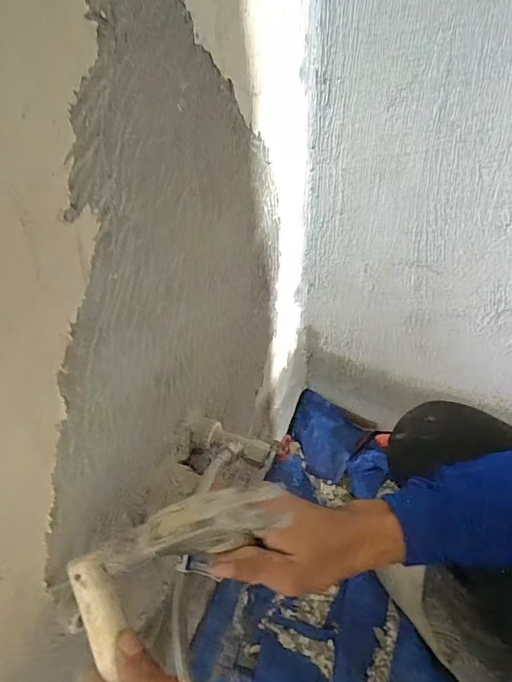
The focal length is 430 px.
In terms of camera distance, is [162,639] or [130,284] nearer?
[130,284]

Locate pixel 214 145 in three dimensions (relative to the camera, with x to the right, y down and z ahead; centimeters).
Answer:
(-3.9, -18.3, 39.9)

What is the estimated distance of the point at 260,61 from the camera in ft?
1.80

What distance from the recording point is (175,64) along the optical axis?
32.0cm

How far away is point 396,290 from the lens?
2.320ft

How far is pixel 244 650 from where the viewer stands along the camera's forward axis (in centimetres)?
68.3

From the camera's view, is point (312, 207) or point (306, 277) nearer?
point (312, 207)

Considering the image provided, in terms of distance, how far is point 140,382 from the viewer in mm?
390

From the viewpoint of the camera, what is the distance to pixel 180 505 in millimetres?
284

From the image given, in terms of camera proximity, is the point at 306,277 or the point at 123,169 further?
the point at 306,277

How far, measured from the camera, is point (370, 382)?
2.846 ft

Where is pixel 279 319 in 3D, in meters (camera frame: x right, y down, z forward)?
(0.044, -0.040, 0.804)

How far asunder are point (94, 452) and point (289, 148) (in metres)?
0.50

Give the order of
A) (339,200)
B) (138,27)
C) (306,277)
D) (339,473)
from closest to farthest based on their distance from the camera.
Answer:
(138,27) → (339,200) → (306,277) → (339,473)

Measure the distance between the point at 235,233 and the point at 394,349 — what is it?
43.2 centimetres

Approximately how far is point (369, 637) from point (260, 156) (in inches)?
29.73

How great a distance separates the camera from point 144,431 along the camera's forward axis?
41.3 centimetres

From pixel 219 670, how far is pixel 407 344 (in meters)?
0.61

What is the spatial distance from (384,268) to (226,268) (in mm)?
315

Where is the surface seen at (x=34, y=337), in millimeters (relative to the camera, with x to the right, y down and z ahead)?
(-138, -2, 267)

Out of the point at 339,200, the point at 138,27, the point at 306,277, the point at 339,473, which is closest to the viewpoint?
the point at 138,27

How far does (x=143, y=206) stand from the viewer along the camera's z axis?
328 millimetres

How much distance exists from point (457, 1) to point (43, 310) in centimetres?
53.7
